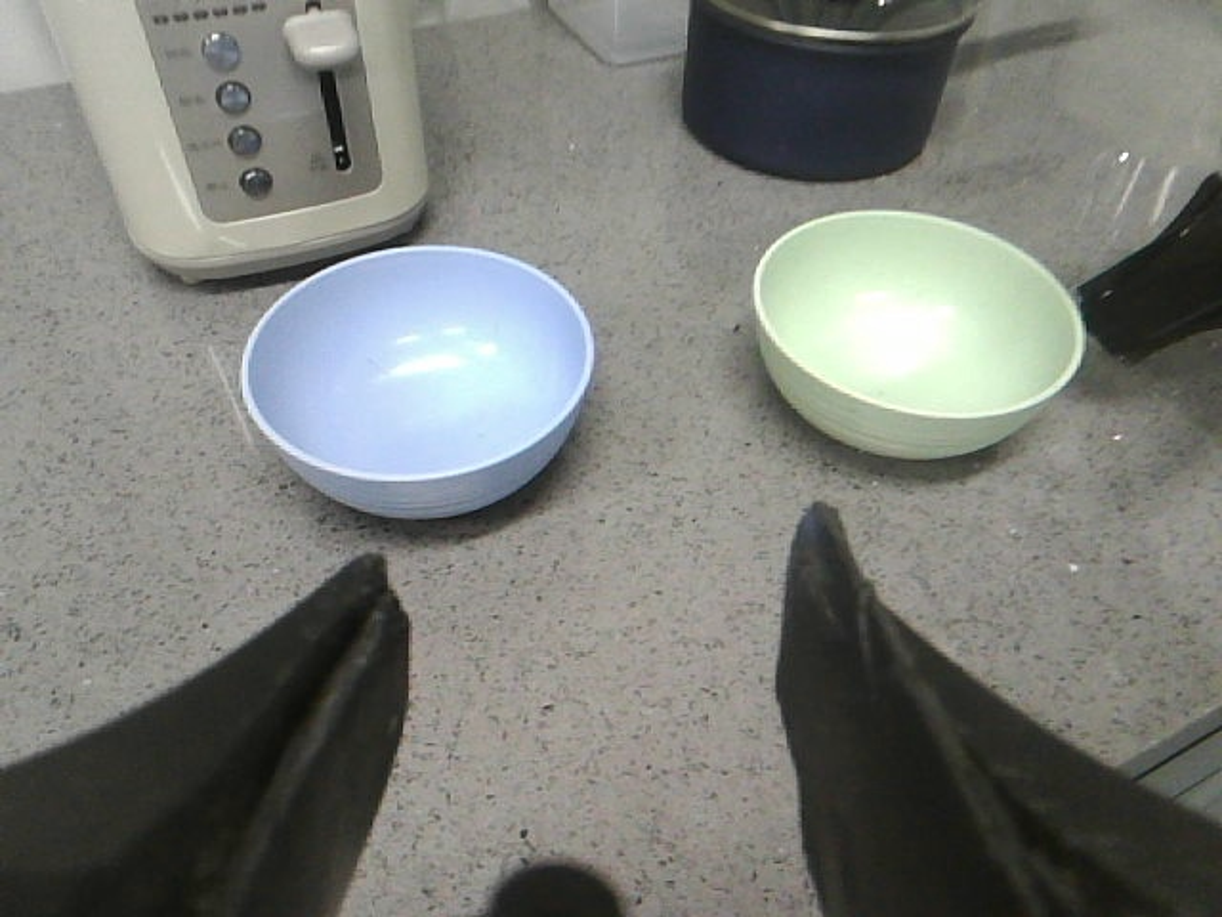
Picture-wise, does getting the toaster to the blue bowl at (417, 377) require moving it down or up?
Down.

Starting at the green bowl at (919, 335) in the picture, would you move down or up to reach the toaster?
Up.

Given that the toaster won't move, must the green bowl at (919, 335) go left or right to reach it?
Left.

Going by the image alone, is the green bowl at (919, 335) on the right or the left of the blue bowl at (417, 377)?
Right.

Check this for me: is the green bowl at (919, 335) wider than 0.062 m? (Y/N)
Y.

